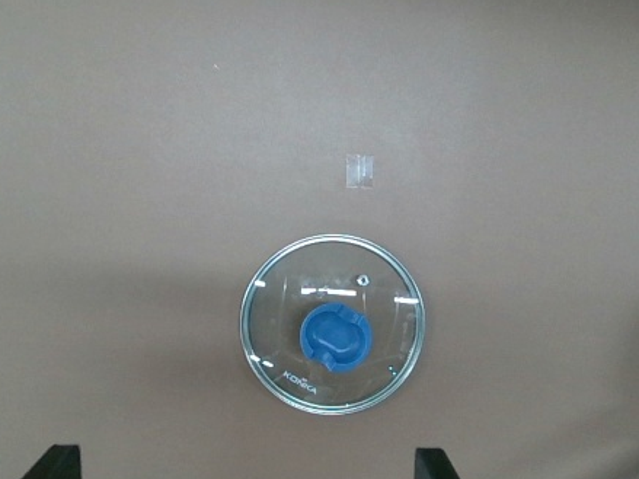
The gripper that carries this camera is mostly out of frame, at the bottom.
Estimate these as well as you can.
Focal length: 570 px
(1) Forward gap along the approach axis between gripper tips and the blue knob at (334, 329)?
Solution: about 12 inches
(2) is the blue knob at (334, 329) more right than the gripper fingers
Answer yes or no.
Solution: yes
